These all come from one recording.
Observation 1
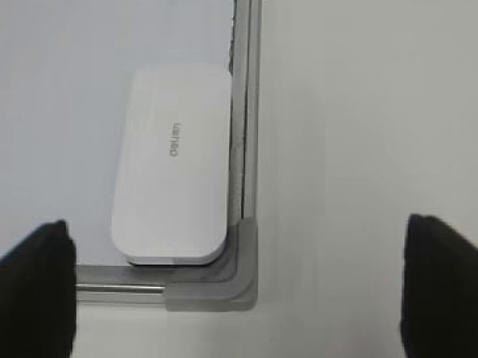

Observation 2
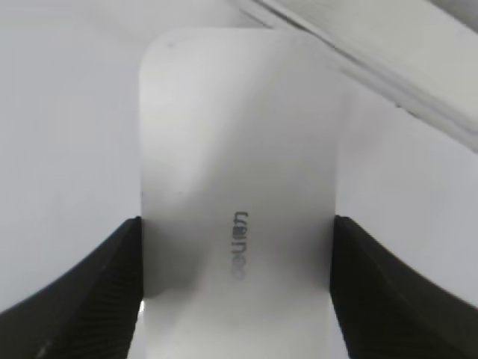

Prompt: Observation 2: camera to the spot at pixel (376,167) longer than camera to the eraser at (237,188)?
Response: Yes.

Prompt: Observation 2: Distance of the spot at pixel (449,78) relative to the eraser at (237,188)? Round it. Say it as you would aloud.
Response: Twenty-six centimetres.

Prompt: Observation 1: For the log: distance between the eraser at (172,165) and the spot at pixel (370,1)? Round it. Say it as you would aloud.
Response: Twenty-one centimetres.

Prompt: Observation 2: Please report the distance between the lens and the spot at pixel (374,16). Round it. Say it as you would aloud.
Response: Twenty-nine centimetres.

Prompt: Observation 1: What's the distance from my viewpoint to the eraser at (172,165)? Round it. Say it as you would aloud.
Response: Thirty-five centimetres.

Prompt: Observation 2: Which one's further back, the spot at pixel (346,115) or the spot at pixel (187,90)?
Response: The spot at pixel (346,115).

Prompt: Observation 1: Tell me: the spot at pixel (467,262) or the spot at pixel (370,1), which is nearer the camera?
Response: The spot at pixel (467,262).

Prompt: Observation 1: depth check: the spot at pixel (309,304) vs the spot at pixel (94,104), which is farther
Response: The spot at pixel (94,104).

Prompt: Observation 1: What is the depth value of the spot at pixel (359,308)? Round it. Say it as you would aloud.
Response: Thirty-four centimetres.

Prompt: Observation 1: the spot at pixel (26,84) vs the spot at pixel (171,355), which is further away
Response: The spot at pixel (26,84).

